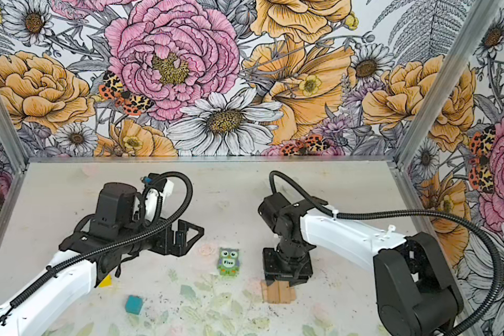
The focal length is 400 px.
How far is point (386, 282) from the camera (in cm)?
52.6
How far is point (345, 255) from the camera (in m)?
0.626
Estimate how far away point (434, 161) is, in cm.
113.1
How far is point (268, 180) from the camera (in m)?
0.867
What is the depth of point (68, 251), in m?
0.596
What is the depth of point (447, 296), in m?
0.535
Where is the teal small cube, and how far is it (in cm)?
(133, 303), 94.1 cm
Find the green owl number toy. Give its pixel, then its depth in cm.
(227, 260), 99.6 cm
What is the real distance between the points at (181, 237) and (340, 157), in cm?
77.4
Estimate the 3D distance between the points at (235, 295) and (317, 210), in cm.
36.8
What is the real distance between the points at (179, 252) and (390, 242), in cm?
35.1
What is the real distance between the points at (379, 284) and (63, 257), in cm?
44.3
